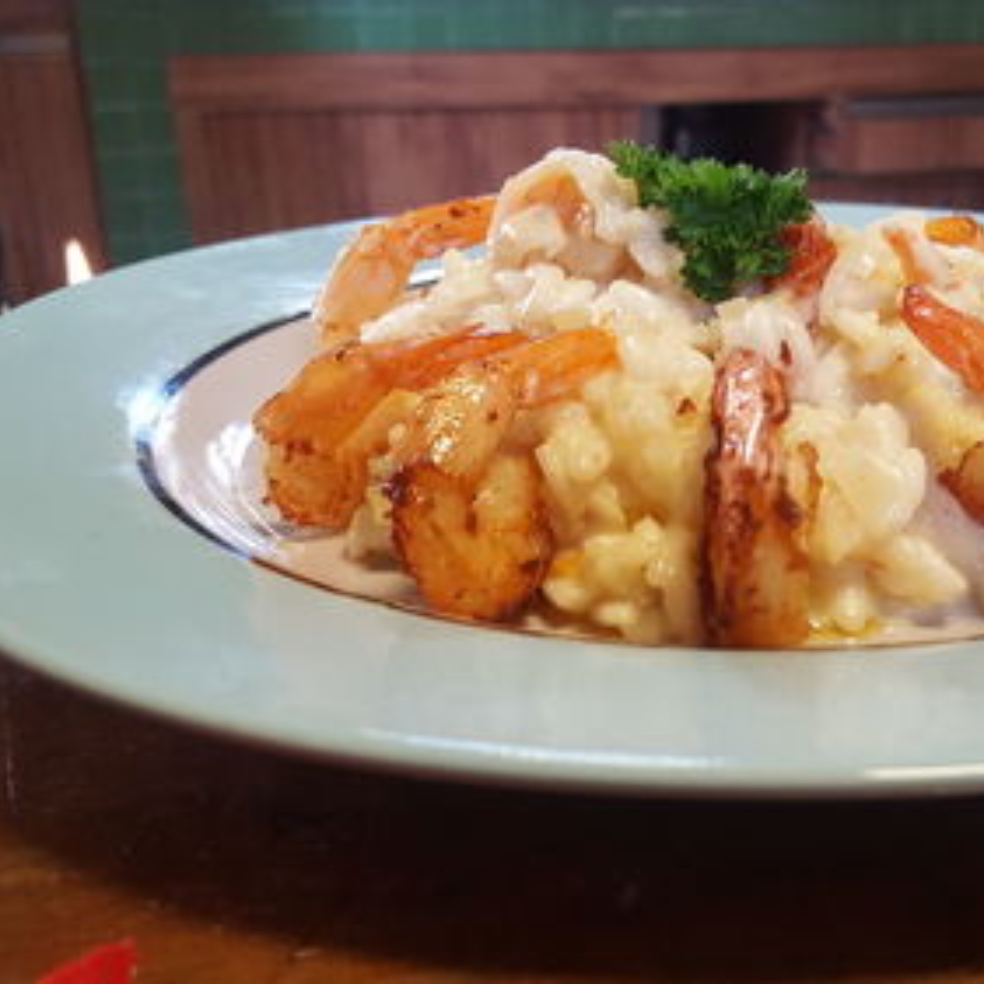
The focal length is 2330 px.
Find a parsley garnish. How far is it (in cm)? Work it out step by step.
Pixel: (719, 215)
Endpoints: (607, 148), (789, 257)
Apparent size = √((789 - 607)² + (257 - 148)²) = 212 px
Real size ≈ 3.6 cm
Distance from the camera = focal length · real size / apparent size = 2330 · 3.6 / 212 = 39.6 cm
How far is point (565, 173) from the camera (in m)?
0.424
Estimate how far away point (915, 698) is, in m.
0.309
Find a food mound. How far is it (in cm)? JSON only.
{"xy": [758, 411], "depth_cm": 35.0}
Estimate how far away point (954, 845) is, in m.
0.322
